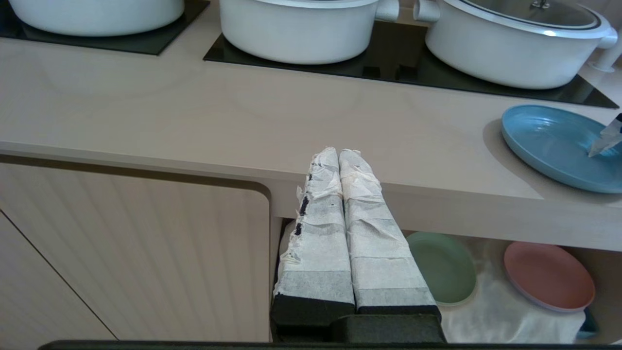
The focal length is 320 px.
Prompt: Please estimate how far the spot at x=220, y=248 lies from the green plate near x=445, y=267. Answer in a sentence.
Response: That's roughly 57.6 cm.

Prompt: Tell me the distance from the viewpoint to the green plate near x=445, y=267. Tell me briefly.
Response: Somewhere near 79.8 cm.

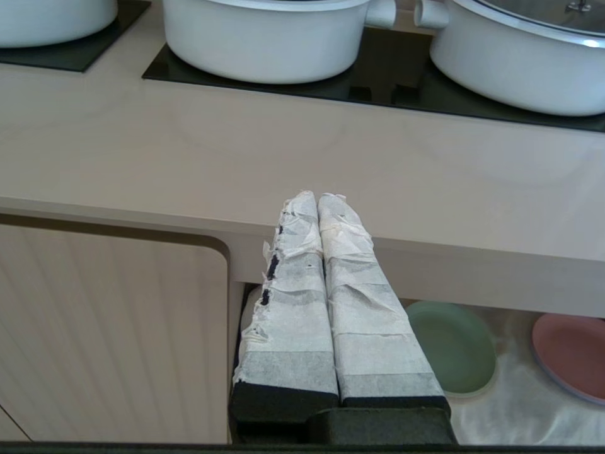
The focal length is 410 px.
Prompt: Please estimate how far the green plate near x=455, y=344 lies from the pink plate near x=590, y=355. Answer in a sentence.
Response: That's roughly 26.5 cm.

Prompt: Tell me the distance from the viewpoint to the green plate near x=455, y=344. Tell me briefly.
Response: Somewhere near 81.2 cm.

